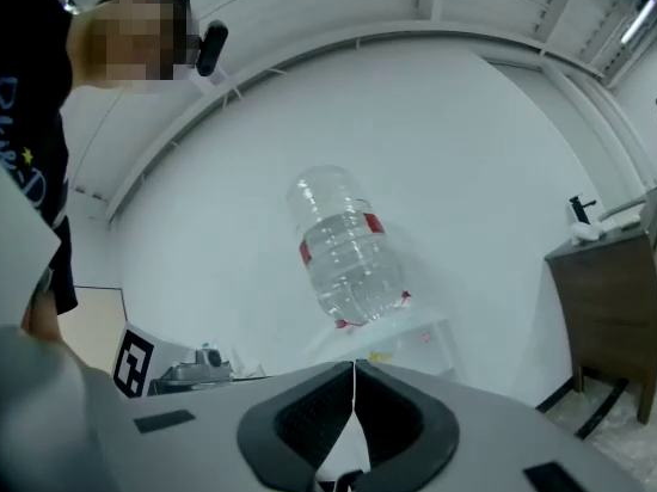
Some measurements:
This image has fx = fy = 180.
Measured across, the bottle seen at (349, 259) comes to 9 inches.
